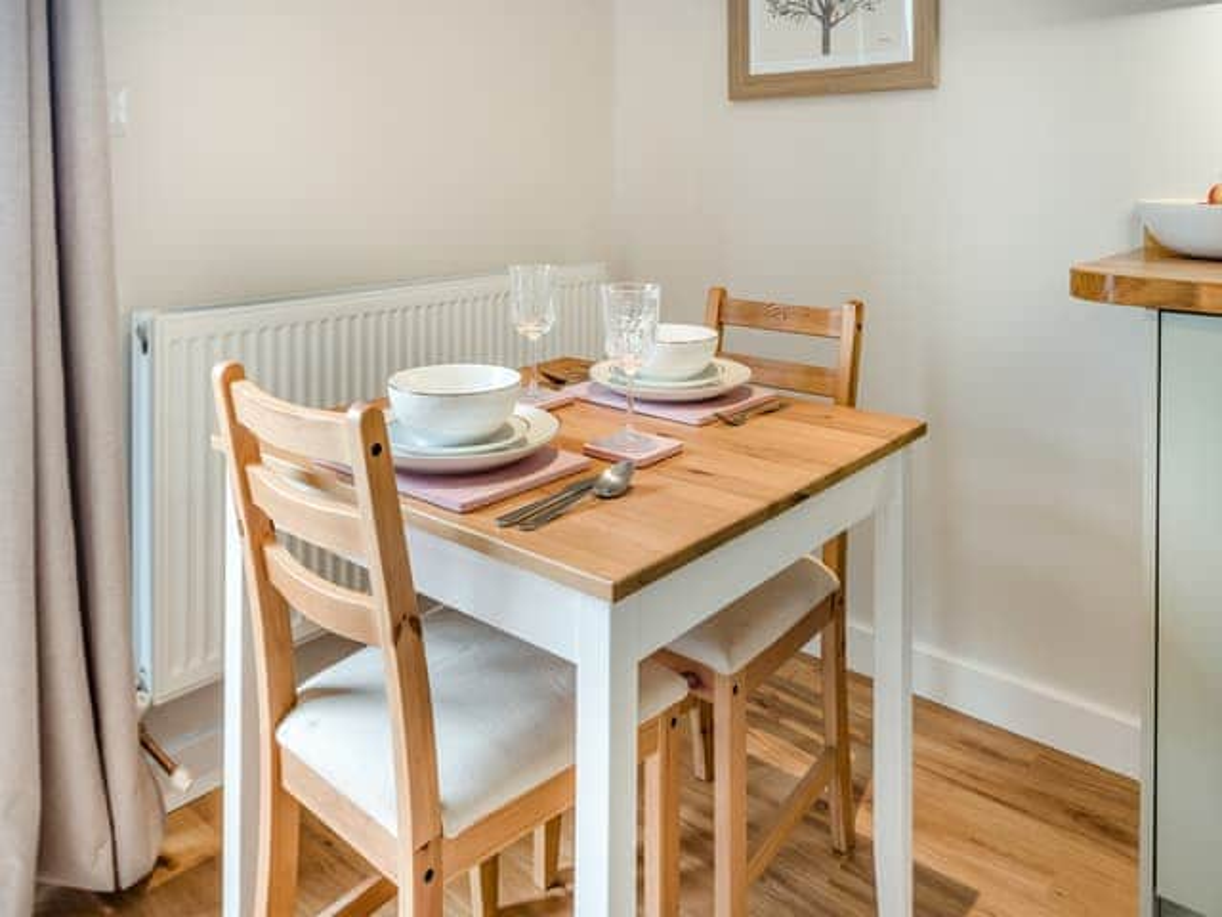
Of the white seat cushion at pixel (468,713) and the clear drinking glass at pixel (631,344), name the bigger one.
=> the white seat cushion
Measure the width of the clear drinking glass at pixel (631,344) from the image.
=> 0.2 feet
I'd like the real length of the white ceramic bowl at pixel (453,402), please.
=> 0.5 feet
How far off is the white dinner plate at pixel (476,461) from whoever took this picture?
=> 6.1 feet
